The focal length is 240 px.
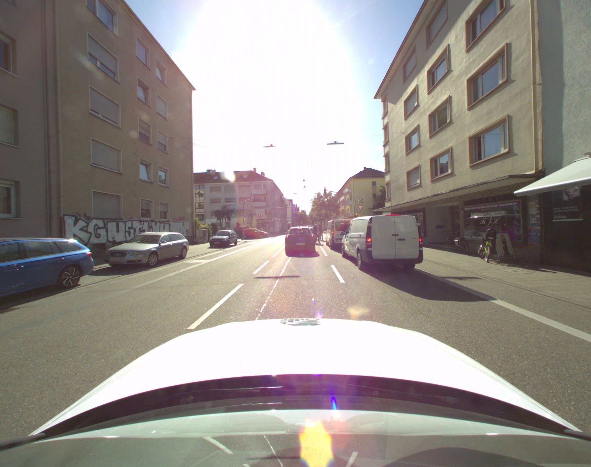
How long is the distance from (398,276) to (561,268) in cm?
507

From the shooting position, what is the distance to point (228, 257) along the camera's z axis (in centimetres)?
1339

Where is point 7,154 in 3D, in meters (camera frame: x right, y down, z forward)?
(-10.86, -2.96, 9.18)

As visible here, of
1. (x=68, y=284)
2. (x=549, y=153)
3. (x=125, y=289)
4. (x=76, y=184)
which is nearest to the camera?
(x=125, y=289)

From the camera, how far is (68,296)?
248 inches

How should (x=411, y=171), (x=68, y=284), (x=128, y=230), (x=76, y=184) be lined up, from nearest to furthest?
(x=68, y=284)
(x=76, y=184)
(x=128, y=230)
(x=411, y=171)

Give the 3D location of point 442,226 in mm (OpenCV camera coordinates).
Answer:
(9451, -479, 15679)

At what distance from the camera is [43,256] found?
21.1 ft

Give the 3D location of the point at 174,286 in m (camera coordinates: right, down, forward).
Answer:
(-3.35, 1.44, 6.85)

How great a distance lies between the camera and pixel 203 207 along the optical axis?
62127 mm

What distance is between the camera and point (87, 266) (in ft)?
25.4

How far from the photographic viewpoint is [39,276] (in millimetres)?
6299

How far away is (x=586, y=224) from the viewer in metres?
6.86

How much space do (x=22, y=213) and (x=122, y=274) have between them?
5009 mm

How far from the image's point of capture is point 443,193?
40.3 ft

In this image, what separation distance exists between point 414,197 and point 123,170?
19654 mm

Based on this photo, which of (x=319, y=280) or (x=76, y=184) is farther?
(x=76, y=184)

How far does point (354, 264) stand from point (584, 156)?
24.1ft

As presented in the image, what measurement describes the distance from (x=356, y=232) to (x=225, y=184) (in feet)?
172

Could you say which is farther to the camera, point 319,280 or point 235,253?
point 235,253

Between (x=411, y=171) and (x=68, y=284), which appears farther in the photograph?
(x=411, y=171)

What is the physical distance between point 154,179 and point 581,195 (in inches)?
865

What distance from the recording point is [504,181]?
900cm
